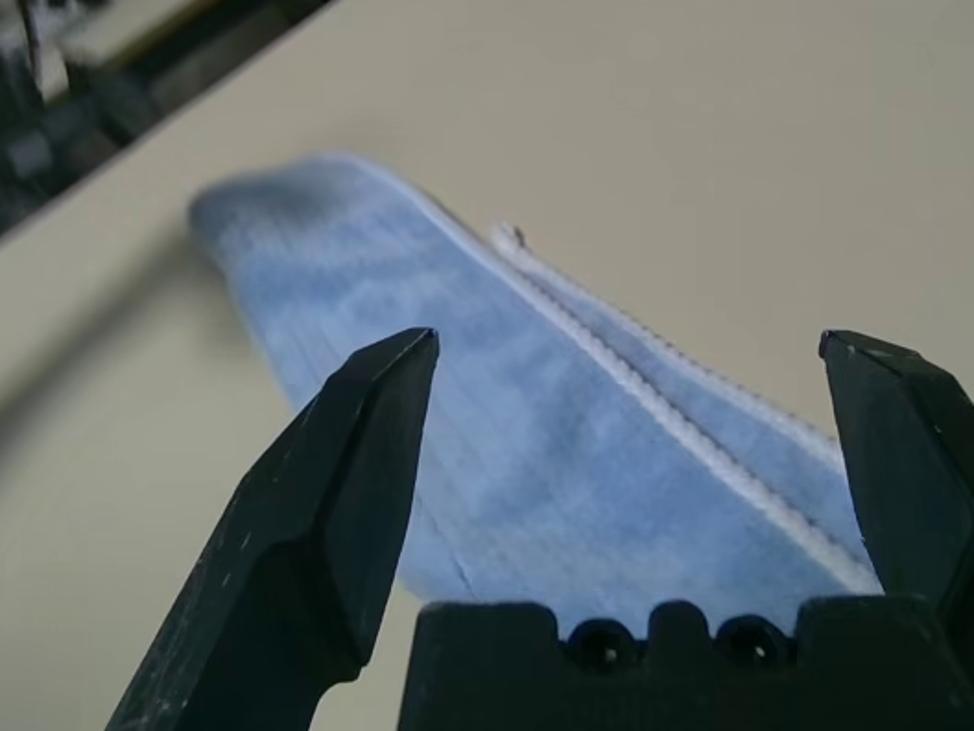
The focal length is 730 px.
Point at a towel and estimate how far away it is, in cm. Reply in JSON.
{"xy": [604, 480], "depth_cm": 23.0}
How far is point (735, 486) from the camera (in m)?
0.217
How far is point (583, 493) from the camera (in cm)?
23.0
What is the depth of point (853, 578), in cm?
19.0
